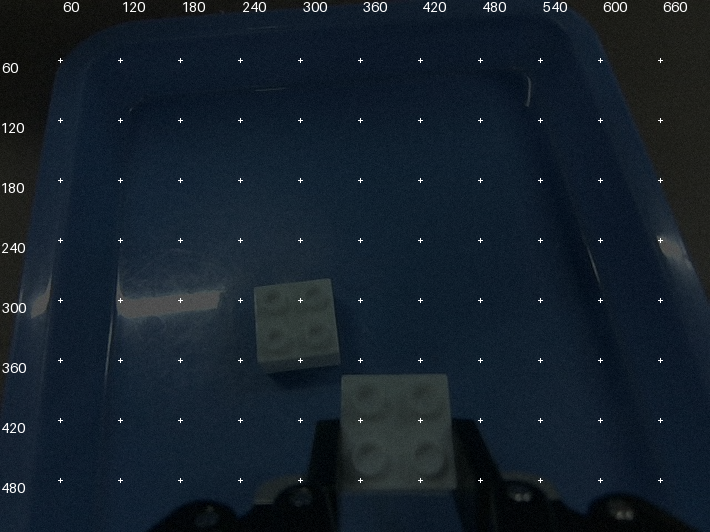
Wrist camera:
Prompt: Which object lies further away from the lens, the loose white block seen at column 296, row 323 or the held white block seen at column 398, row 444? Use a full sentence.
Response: Between the loose white block seen at column 296, row 323 and the held white block seen at column 398, row 444, the object deeper in the scene is the loose white block.

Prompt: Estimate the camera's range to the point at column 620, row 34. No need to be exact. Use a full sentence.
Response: The distance between the lens and the point at column 620, row 34 is 0.30 metres.

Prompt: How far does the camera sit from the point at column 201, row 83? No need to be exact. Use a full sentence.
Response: In camera coordinates, the point at column 201, row 83 has a depth of 0.28 metres.

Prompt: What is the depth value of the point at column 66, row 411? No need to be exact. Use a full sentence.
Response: The scene depth at the point at column 66, row 411 is 0.19 metres.

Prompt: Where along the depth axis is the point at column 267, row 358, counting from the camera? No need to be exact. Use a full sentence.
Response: The estimated depth of the point at column 267, row 358 from the camera is 0.20 metres.

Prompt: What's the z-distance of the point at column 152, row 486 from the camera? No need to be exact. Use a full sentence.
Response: From the viewpoint of this photo, the point at column 152, row 486 is 0.20 metres away.

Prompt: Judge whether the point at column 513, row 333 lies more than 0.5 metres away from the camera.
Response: No.

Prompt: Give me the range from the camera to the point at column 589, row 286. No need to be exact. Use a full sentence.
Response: Seen from the camera, the point at column 589, row 286 lies at a depth of 0.23 metres.

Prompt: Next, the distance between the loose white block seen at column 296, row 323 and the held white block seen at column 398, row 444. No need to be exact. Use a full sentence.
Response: Measured in 3D, the distance from the loose white block seen at column 296, row 323 to the held white block seen at column 398, row 444 is 0.08 metres.

